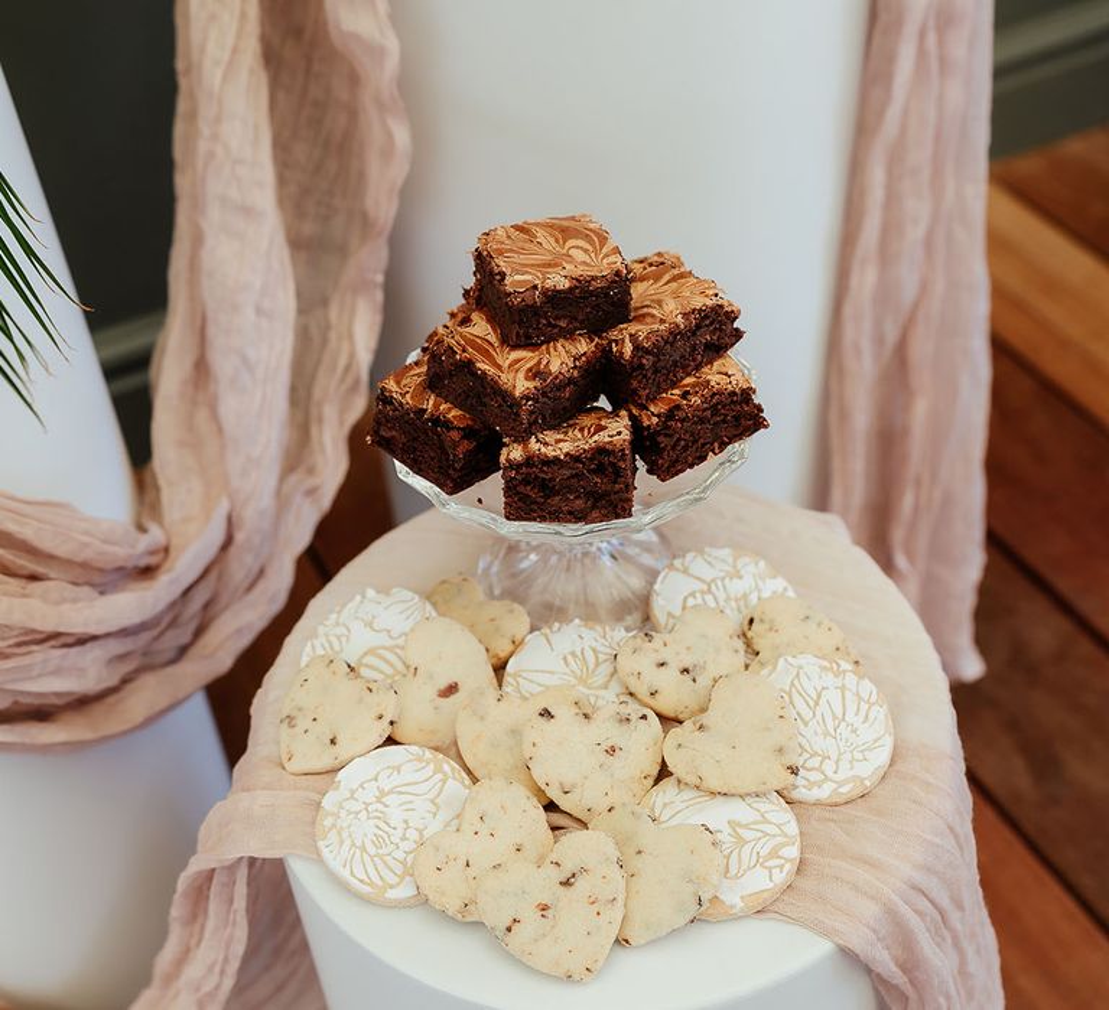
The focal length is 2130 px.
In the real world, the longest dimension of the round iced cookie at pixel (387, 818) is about 0.072 m.
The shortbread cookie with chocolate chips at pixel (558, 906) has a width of 0.060 m.
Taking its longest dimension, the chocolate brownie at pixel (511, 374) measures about 0.078 m.
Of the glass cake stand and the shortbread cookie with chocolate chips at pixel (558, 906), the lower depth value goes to the shortbread cookie with chocolate chips.
